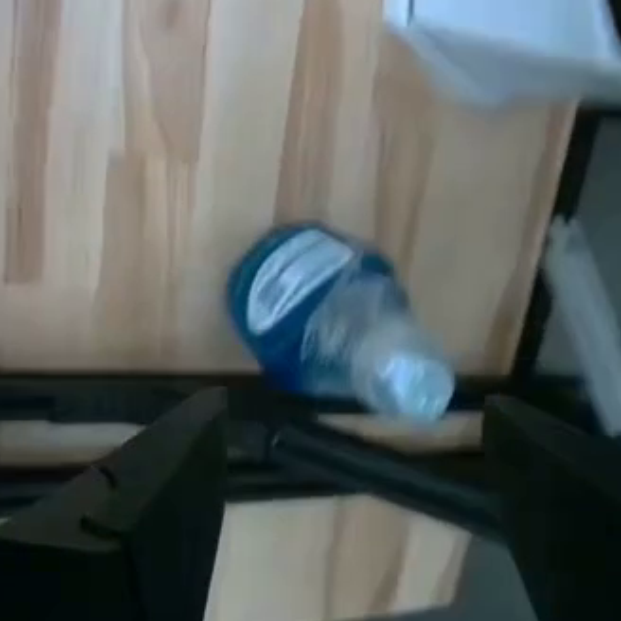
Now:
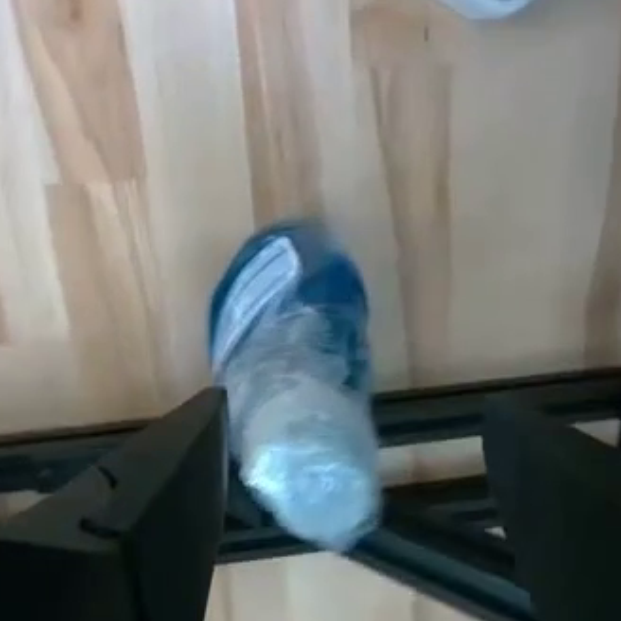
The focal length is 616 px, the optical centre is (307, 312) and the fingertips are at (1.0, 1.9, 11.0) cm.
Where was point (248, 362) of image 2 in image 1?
[328, 314]
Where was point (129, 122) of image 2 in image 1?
[194, 118]
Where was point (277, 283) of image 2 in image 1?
[331, 260]
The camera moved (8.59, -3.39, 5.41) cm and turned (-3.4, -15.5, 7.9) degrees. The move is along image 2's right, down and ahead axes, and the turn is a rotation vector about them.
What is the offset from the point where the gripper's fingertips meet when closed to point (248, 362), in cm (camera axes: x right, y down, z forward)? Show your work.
Match in image 1: (328, 314)
Lens distortion: small
Without the rotation = (328, 314) rotated by (3.4, 15.5, -7.9) degrees = (498, 262)
Parallax in x = 498 - 248 = 250 px
Pixels from centre = 498 - 307 = 191 px
Depth = (focal length * move right - pixels from centre * move ahead) / parallax = (616 * 8.59 - 191 * 5.41) / 250 = (5291.44 - 1033.31) / 250 = 4258.13 / 250 = 17.0 cm
Right of the camera = (x - centre x) * depth / focal length = (248 - 307) * 17.0 / 616 = -1.6 cm
Down from the camera = (y - centre y) * depth / focal length = (362 - 312) * 17.0 / 616 = 1.4 cm
Offset = (right, down, depth) - fingertips = (-1.6, 1.4, 17.0) - (1.0, 1.9, 11.0) = (-2.6, -0.5, 6.0) cm
Between the fingers? no
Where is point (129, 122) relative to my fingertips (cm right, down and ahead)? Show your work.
Match in image 1: (194, 118)
Lens distortion: small
Without the rotation = (194, 118) rotated by (3.4, 15.5, -7.9) degrees = (333, 87)
Parallax in x = 333 - 129 = 204 px
Pixels from centre = 333 - 307 = 26 px
Depth = (focal length * move right - pixels from centre * move ahead) / parallax = (616 * 8.59 - 26 * 5.41) / 204 = (5291.44 - 140.66) / 204 = 5150.78 / 204 = 25.2 cm
Right of the camera = (x - centre x) * depth / focal length = (129 - 307) * 25.2 / 616 = -7.3 cm
Down from the camera = (y - centre y) * depth / focal length = (122 - 312) * 25.2 / 616 = -7.8 cm
Offset = (right, down, depth) - fingertips = (-7.3, -7.8, 25.2) - (1.0, 1.9, 11.0) = (-8.3, -9.7, 14.2) cm
Between the fingers? no
